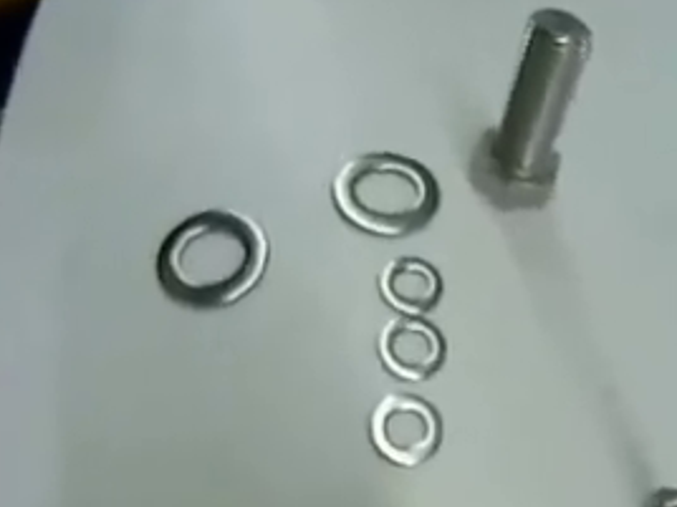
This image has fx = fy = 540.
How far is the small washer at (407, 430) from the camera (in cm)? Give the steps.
Actual size ≈ 2.0 cm
Edges: (379, 402), (431, 454)
Apparent size = √((431 − 379)² + (454 − 402)²) = 74 px
Depth = focal length × actual size ÷ apparent size = 540 × 2.0 ÷ 74 = 14.6 cm
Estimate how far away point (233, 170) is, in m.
0.18
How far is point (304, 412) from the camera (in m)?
0.14
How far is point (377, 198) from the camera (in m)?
0.18
